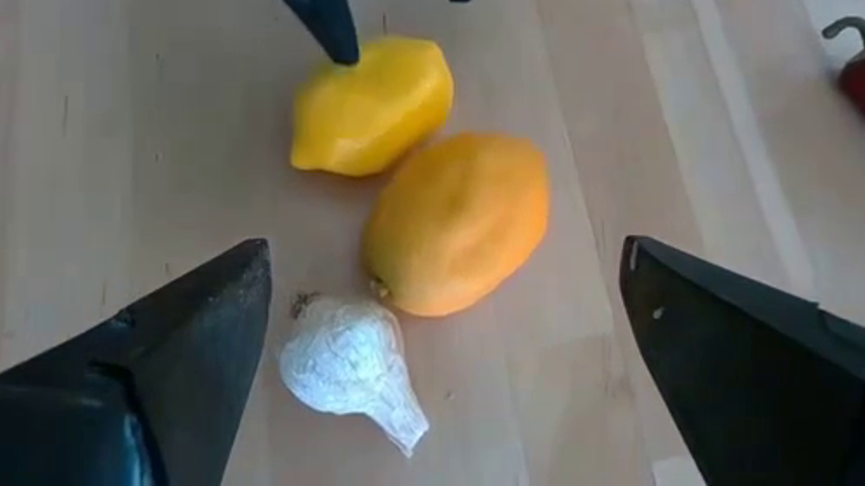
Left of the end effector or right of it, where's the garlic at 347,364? left
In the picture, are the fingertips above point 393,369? yes
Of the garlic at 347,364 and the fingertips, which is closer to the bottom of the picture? the garlic at 347,364
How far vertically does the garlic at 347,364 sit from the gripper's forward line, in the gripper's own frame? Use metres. down: 0.065
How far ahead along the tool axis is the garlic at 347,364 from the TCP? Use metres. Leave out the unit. 0.051
